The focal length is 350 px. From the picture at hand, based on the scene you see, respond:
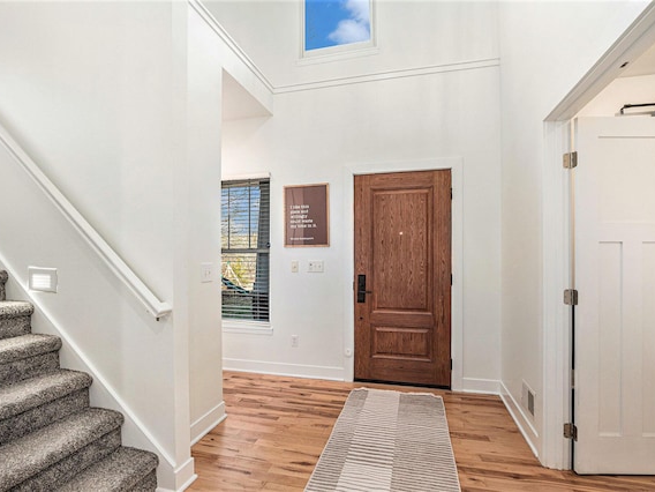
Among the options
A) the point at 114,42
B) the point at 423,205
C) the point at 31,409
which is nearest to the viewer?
the point at 31,409

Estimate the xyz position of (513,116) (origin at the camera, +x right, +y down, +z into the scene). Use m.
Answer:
(1.51, -1.05, 2.91)

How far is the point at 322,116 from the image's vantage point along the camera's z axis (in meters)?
3.71

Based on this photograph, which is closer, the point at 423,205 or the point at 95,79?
the point at 95,79

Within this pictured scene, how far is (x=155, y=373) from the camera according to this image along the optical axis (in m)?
1.91

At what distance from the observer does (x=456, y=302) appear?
339 centimetres

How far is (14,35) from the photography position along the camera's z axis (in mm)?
2211

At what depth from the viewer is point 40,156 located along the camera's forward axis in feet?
7.05

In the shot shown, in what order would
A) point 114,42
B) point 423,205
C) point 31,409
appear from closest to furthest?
point 31,409, point 114,42, point 423,205

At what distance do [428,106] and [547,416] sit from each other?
9.02ft

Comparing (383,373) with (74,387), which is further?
(383,373)

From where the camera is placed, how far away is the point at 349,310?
141 inches

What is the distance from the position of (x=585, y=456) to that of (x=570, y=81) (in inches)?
82.9

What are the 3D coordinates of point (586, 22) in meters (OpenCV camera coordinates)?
(1.22, -1.05, 1.70)

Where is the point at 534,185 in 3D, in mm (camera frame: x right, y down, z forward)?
(1386, -406, 2405)

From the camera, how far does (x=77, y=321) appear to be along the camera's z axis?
2.05 metres

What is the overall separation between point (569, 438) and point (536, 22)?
2.64 metres

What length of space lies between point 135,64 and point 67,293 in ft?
4.56

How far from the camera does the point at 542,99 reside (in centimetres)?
225

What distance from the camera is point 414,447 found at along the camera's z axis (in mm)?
2350

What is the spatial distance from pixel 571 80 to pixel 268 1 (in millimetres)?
3437

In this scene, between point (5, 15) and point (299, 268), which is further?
point (299, 268)

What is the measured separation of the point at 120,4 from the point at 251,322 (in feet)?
9.65
